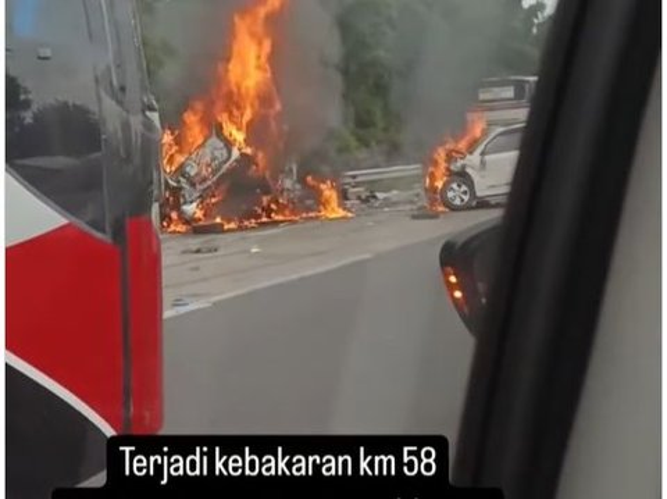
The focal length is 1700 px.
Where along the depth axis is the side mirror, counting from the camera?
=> 9 ft
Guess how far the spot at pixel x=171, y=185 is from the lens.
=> 9 ft
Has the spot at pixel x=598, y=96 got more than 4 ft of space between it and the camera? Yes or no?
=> yes
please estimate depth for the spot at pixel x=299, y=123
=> 9 ft
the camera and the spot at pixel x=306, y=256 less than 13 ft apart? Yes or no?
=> yes
